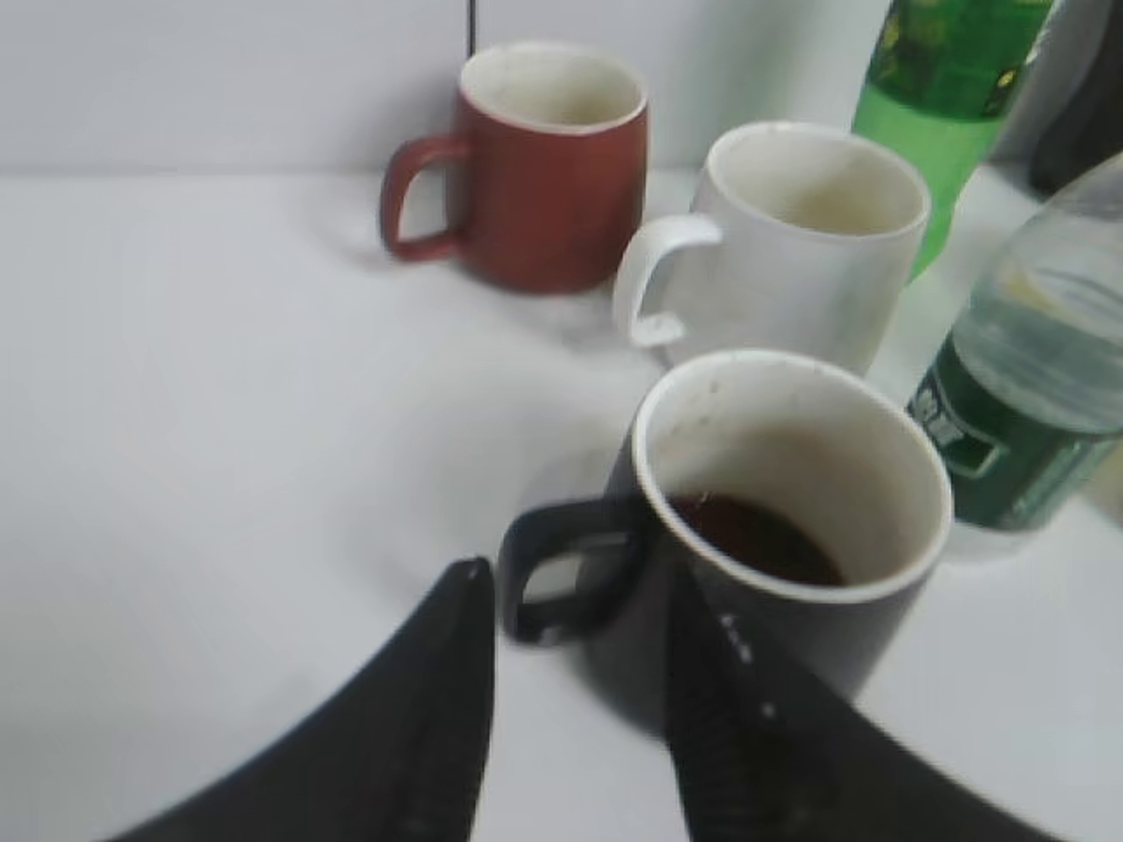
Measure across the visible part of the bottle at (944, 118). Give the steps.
Physical span: about 5.6 cm
Edge pixels: (865, 82), (992, 141)
Apparent span = sqrt((992 - 865)^2 + (141 - 82)^2) = 140 px
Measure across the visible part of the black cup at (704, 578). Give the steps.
Physical span: about 11.6 cm
Edge pixels: (620, 704), (844, 372)
Apparent span = sqrt((844 - 620)^2 + (704 - 372)^2) = 400 px
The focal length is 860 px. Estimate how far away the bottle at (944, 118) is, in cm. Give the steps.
Depth = focal length * physical span / apparent span = 860 * 5.6 / 140 = 34.4 cm
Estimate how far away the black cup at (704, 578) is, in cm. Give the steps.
Depth = focal length * physical span / apparent span = 860 * 11.6 / 400 = 24.9 cm
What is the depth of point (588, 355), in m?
0.363
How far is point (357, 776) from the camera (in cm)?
6.8
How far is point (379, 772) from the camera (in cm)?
6.9
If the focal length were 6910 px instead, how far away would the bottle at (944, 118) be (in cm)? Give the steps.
Depth = focal length * physical span / apparent span = 6910 * 5.6 / 140 = 276.4 cm
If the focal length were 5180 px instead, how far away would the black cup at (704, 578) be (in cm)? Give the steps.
Depth = focal length * physical span / apparent span = 5180 * 11.6 / 400 = 150.2 cm
